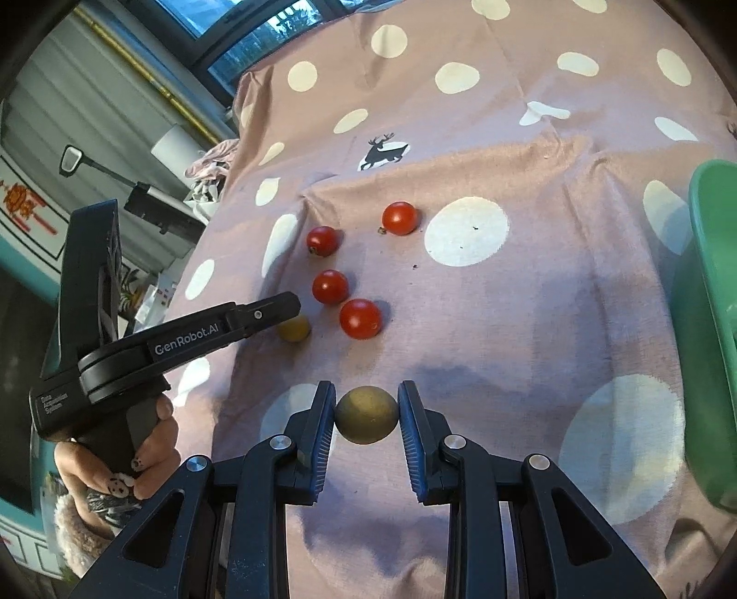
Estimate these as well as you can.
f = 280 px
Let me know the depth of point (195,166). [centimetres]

~56.0 centimetres

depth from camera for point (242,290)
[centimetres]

~29.5 centimetres

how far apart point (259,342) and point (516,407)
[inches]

~7.3 inches

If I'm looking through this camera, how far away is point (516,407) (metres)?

~0.125 metres

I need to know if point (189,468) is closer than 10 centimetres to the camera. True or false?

true

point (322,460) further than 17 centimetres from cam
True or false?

false

